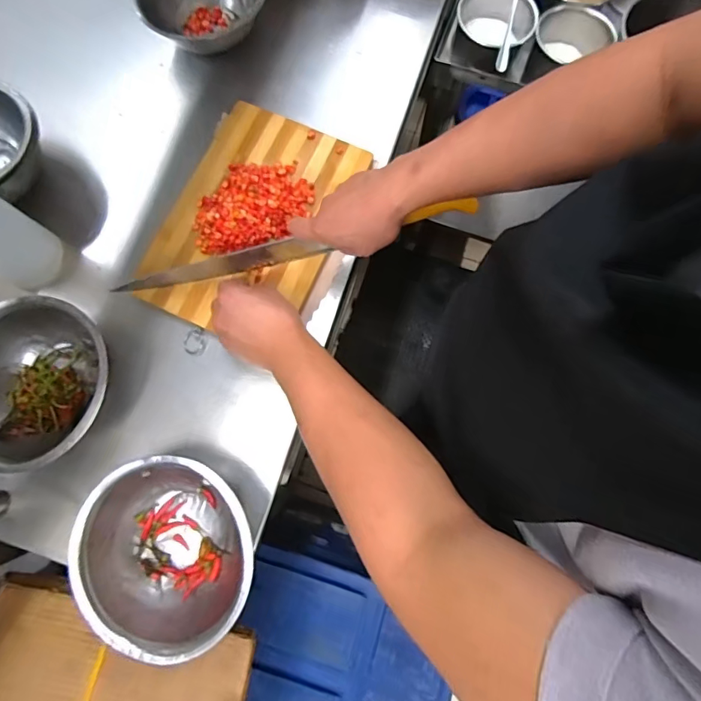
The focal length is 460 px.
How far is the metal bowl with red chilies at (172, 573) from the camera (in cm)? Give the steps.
Edge pixels: (160, 455), (160, 666)
Actual size: about 21.8 cm
Apparent size = 666 - 455 = 211 px
Depth = focal length * actual size / apparent size = 460 * 21.8 / 211 = 47.5 cm
